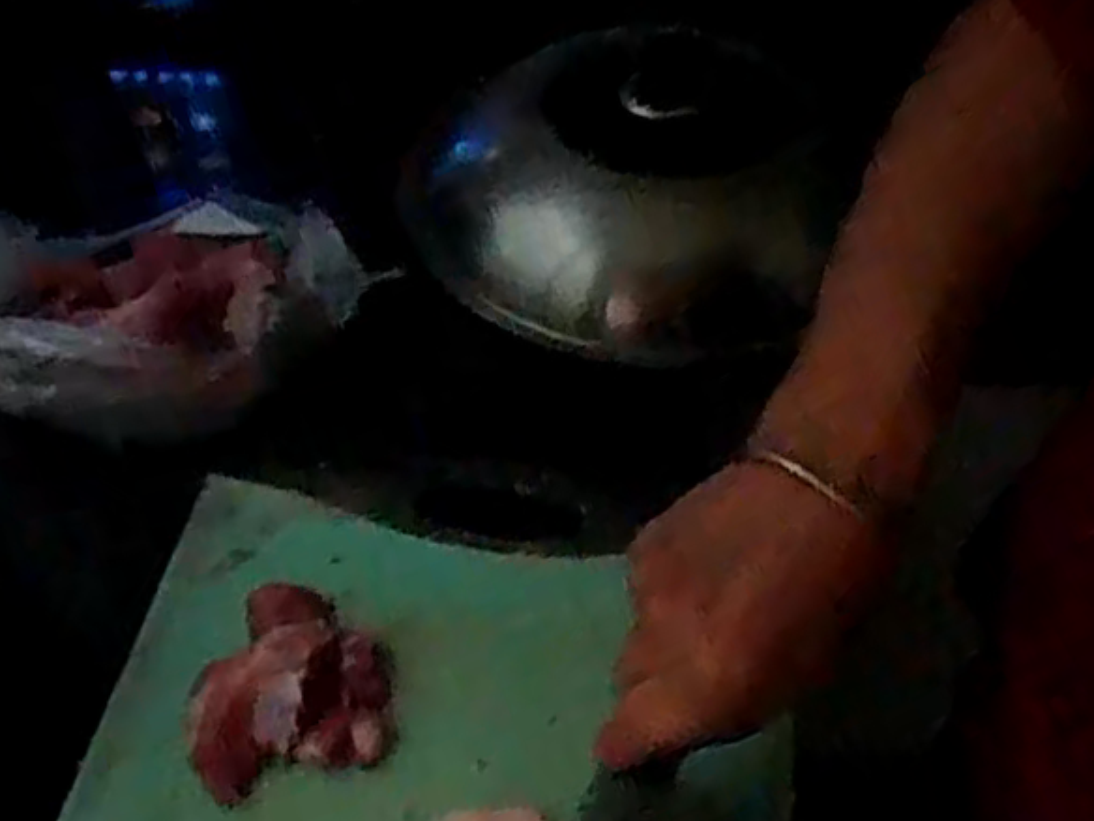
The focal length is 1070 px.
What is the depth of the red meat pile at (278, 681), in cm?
46.3
